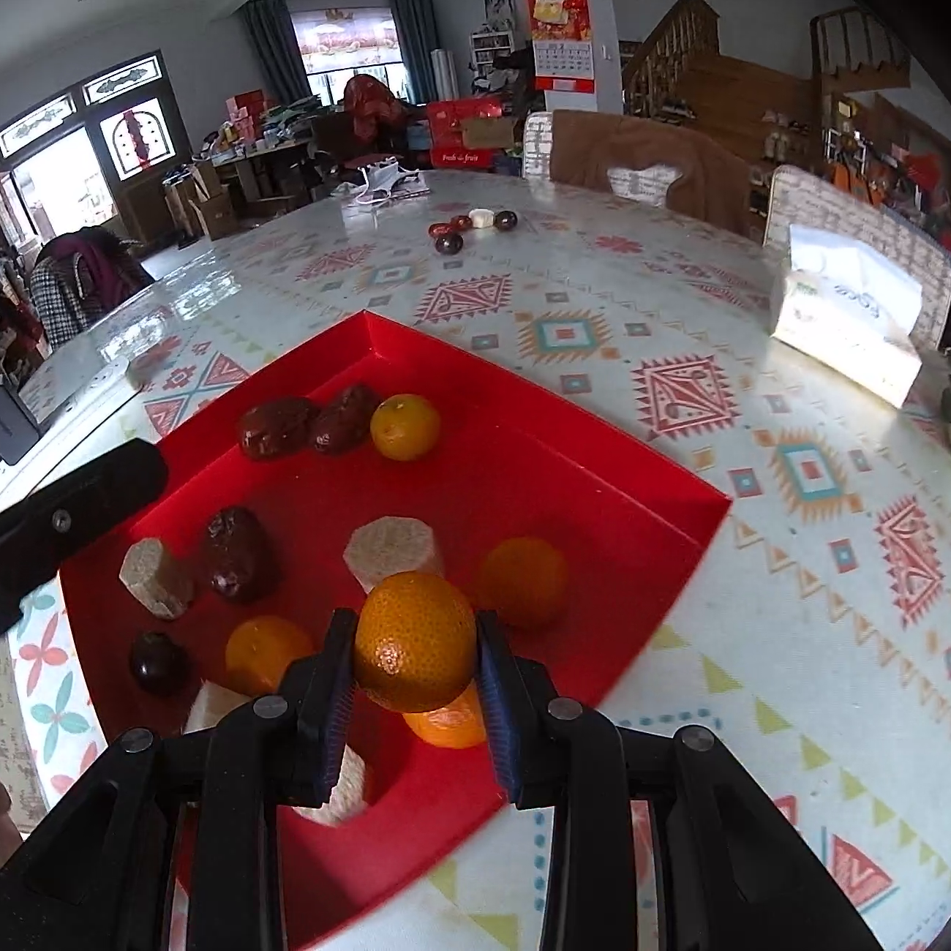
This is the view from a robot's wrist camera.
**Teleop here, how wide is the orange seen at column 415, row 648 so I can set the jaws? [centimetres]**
2.8

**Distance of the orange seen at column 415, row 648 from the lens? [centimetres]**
9.6

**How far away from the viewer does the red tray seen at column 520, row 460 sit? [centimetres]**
21.2

